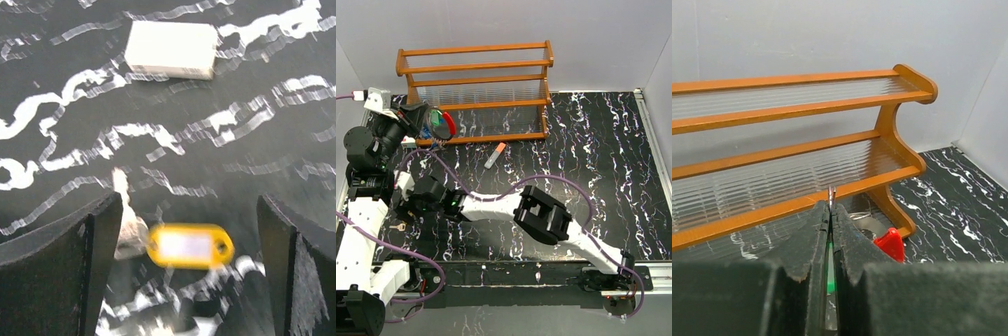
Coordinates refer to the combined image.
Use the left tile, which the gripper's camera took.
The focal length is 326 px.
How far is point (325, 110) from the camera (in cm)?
20.5
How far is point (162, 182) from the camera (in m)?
0.201
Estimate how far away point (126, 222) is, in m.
0.193
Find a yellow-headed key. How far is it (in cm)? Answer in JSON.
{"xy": [190, 245], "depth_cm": 18.4}
